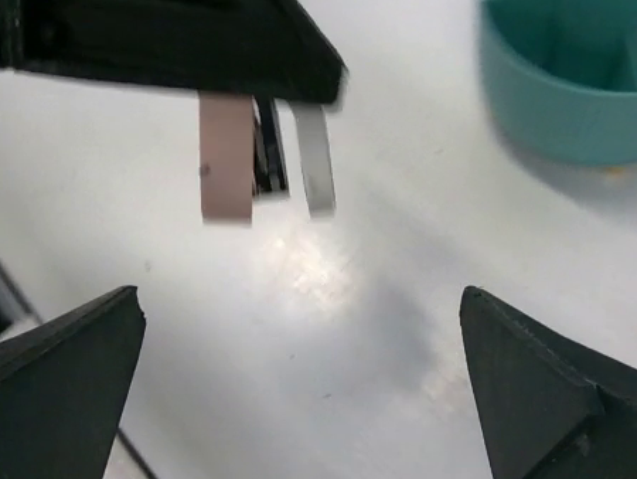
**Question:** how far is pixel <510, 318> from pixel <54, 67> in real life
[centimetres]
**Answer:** 12.6 centimetres

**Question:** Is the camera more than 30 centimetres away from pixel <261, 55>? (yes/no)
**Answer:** no

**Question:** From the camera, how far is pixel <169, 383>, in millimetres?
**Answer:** 370 millimetres

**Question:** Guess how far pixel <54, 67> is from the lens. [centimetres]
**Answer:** 14.0 centimetres

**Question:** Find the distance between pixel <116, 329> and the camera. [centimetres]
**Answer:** 13.1 centimetres

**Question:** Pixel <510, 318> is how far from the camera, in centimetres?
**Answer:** 11.7 centimetres

